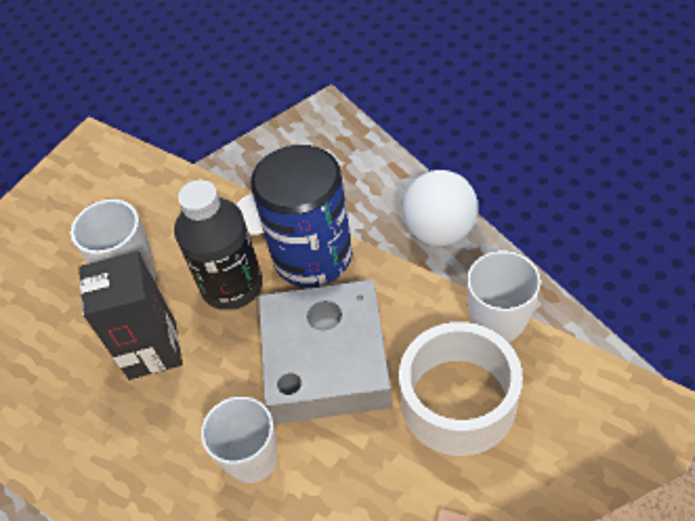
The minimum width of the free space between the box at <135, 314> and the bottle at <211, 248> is 3 cm.
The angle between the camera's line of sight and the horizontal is 53°.
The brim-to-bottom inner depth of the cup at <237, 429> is 5 cm.
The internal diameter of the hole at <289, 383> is 2 cm.
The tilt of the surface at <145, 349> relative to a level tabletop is 90°.
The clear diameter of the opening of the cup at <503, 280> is 5 cm.
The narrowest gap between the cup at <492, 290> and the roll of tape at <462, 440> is 1 cm.
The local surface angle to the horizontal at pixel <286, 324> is 0°.
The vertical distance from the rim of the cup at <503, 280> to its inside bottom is 6 cm.
